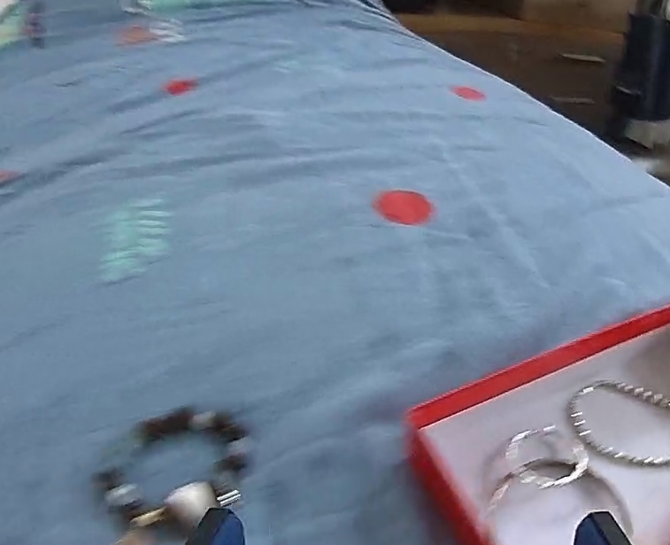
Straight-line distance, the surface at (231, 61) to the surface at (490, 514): 68.6 centimeters.
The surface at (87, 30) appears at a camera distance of 96.7 centimeters.
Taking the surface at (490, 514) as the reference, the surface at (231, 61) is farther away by 50.8 centimeters.
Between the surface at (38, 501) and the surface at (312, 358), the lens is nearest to the surface at (38, 501).
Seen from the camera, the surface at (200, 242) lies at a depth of 37.8 centimeters.
